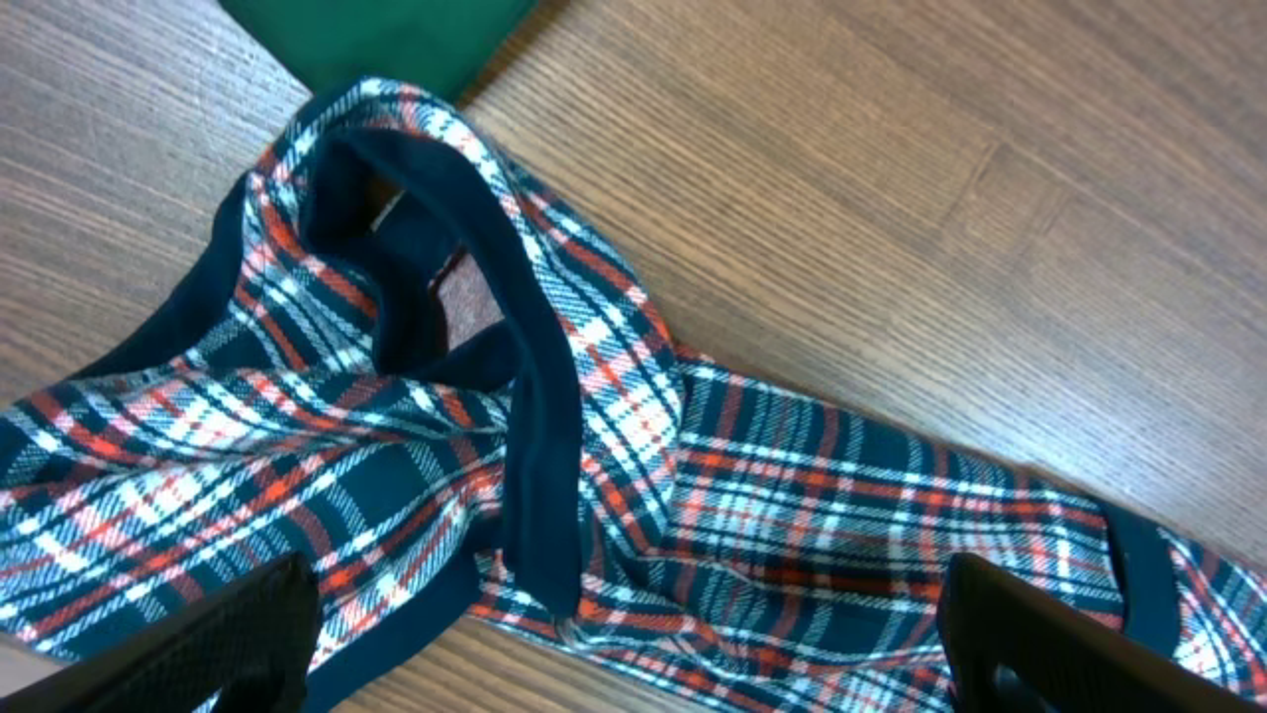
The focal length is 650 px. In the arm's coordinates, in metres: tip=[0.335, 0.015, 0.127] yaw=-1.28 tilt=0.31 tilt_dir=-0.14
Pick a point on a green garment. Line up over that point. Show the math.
Green garment: pixel (424, 42)
Where the gripper would land: (589, 419)
Offset right in the picture ~ -0.045 m
Offset up in the picture ~ 0.105 m
Picture right, in the arm's axes = (cos(yaw), sin(yaw)) = (cos(-1.28), sin(-1.28)) = (0.287, -0.958)
Picture up, in the arm's axes = (-sin(yaw), cos(yaw)) = (0.958, 0.287)
Move = offset right * picture right + offset up * picture up = -0.045 * (0.287, -0.958) + 0.105 * (0.958, 0.287) = (0.088, 0.073) m
Target = tip + move = (0.335, 0.015) + (0.088, 0.073) = (0.423, 0.088) m
Length of the move = sqrt(0.088**2 + 0.073**2) = 0.114 m
Lined up already (within 0.02 m)? 0.114 >= 0.02, so no
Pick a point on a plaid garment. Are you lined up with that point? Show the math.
Plaid garment: pixel (777, 517)
Where the gripper would land: (589, 419)
Offset right in the picture ~ 0.071 m
Offset up in the picture ~ -0.048 m
Picture right, in the arm's axes = (cos(yaw), sin(yaw)) = (cos(-1.28), sin(-1.28)) = (0.287, -0.958)
Picture up, in the arm's axes = (-sin(yaw), cos(yaw)) = (0.958, 0.287)
Move = offset right * picture right + offset up * picture up = 0.071 * (0.287, -0.958) + (-0.048) * (0.958, 0.287) = (-0.026, -0.082) m
Target = tip + move = (0.335, 0.015) + (-0.026, -0.082) = (0.309, -0.067) m
Length of the move = sqrt((-0.026)**2 + (-0.082)**2) = 0.086 m
Lined up (within 0.02 m)? 0.086 >= 0.02, so no
